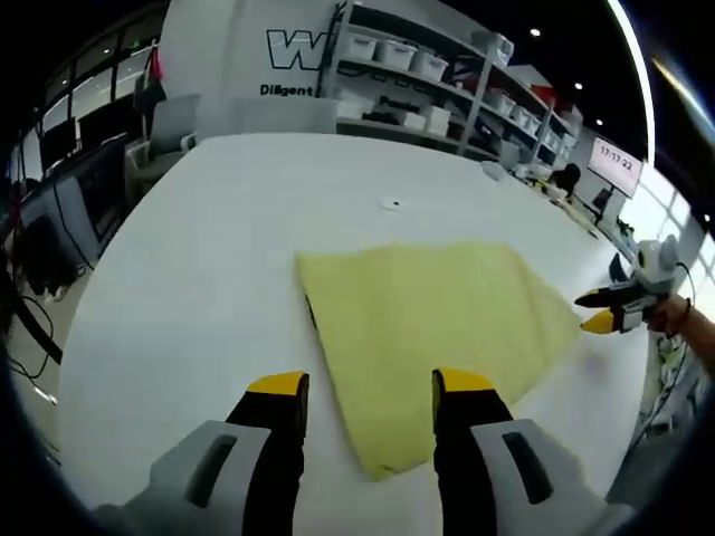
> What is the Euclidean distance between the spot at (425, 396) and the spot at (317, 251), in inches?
approx 7.4 inches
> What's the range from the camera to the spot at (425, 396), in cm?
It's roughly 16.1 centimetres from the lens.
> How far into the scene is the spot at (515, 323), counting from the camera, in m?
I'd estimate 0.236 metres.
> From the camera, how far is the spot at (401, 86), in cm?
207.7 centimetres from the camera.
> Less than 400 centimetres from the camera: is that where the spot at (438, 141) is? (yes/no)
Yes
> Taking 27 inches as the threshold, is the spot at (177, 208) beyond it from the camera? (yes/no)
No
